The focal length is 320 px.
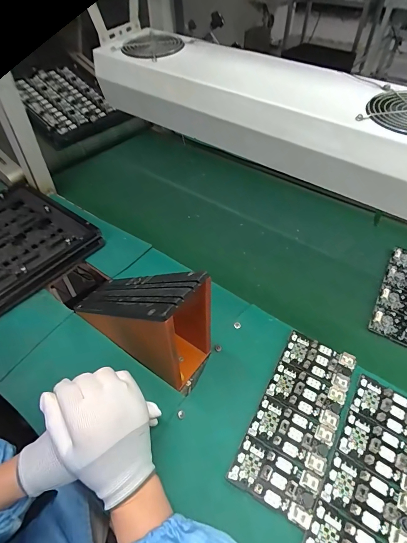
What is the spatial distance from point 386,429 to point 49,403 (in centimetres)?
40.2

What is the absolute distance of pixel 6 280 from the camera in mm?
539

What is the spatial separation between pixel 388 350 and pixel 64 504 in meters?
0.565

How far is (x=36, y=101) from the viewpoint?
867 millimetres

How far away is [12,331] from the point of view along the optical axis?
512mm

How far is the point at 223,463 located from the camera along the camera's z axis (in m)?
0.378

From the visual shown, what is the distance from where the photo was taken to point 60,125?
843mm

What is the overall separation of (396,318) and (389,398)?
0.149 m

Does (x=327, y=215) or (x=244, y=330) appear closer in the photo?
(x=244, y=330)

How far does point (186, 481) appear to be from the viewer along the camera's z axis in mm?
368

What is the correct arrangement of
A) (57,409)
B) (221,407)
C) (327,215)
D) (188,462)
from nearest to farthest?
1. (57,409)
2. (188,462)
3. (221,407)
4. (327,215)

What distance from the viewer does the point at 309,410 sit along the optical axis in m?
0.418

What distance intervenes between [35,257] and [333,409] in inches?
21.68

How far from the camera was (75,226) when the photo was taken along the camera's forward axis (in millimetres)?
629

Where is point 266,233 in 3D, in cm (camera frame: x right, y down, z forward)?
(13.0, -7.8, 65.2)

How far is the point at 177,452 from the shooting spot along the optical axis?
1.267ft

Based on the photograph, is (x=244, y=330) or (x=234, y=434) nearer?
(x=234, y=434)

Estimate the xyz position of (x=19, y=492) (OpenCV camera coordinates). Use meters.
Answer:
(-0.199, 0.239, 0.344)

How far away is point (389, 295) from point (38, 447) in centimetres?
56.8

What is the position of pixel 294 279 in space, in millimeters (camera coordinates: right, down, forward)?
(164, 15, 575)

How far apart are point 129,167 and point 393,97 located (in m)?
0.559

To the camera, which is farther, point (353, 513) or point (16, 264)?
point (16, 264)

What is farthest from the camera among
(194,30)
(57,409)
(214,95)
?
(194,30)
